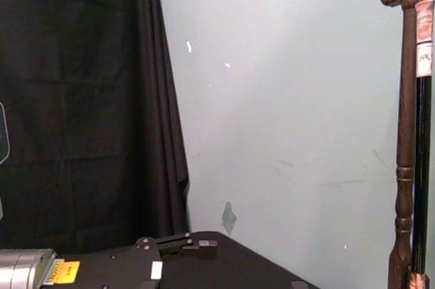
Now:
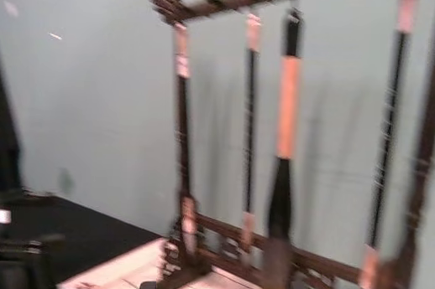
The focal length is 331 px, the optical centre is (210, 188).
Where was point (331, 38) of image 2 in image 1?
out of view
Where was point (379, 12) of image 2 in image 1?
out of view
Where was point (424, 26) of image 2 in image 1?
out of view
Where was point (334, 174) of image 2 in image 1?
out of view
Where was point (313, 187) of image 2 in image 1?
out of view
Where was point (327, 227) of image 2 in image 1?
out of view
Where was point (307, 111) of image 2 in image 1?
out of view
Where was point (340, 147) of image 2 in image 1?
out of view
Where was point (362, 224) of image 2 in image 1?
out of view
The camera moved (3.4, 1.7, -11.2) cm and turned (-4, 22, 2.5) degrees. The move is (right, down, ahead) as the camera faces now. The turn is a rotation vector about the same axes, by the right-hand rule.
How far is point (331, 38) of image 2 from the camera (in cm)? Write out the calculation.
Match in image 1: out of view, so can't triangulate
Depth ≈ 47.4 cm
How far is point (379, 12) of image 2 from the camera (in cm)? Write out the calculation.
Match in image 1: out of view, so can't triangulate
Depth ≈ 43.2 cm
